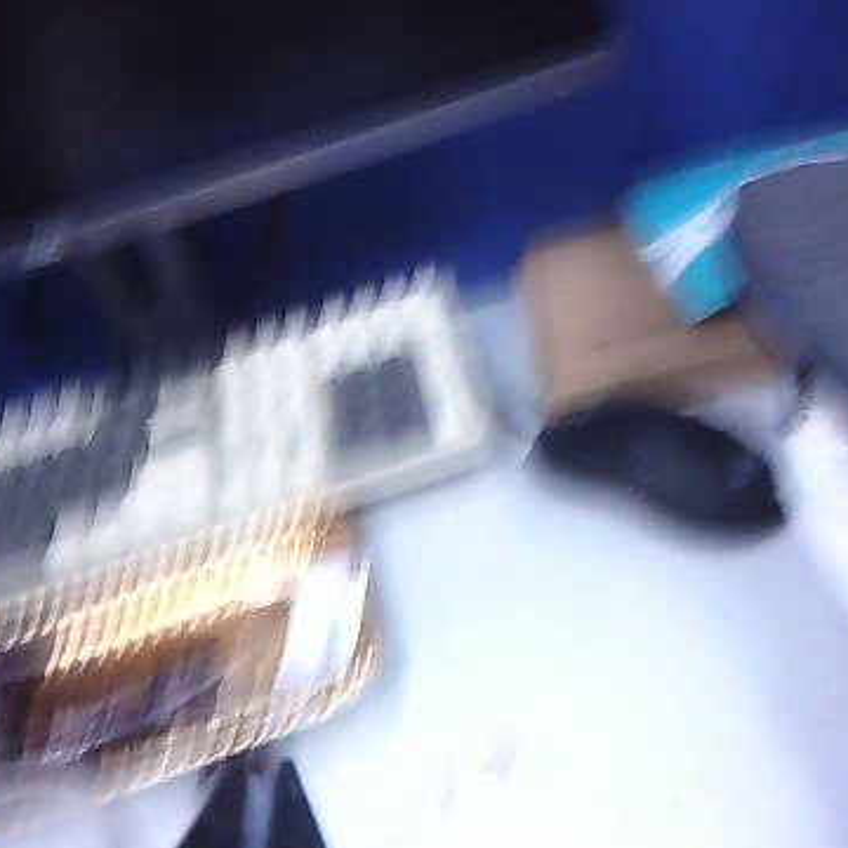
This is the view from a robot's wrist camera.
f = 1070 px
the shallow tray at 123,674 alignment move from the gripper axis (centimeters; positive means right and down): [-10, 30]
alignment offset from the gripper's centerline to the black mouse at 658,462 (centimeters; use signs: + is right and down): [13, 21]
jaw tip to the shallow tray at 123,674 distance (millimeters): 422
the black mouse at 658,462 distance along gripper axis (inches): 13
